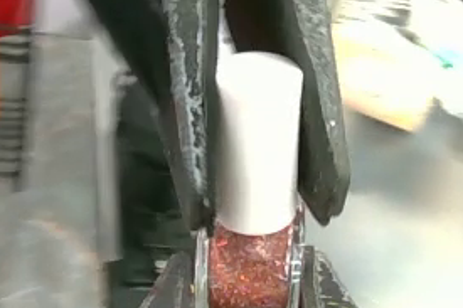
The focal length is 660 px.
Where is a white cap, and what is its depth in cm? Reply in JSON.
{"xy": [260, 84], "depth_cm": 10.7}
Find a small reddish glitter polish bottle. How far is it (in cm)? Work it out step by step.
Pixel: (248, 266)
Endpoints: (218, 217), (302, 221)
Size in the image = √((302 − 218)² + (221 − 217)²) = 84 px
Actual size ≈ 1.6 cm
Distance = focal length × actual size / size in the image = 660 × 1.6 / 84 = 12.6 cm
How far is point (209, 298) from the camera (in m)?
0.122
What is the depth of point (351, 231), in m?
0.681
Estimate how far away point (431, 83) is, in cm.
90.2
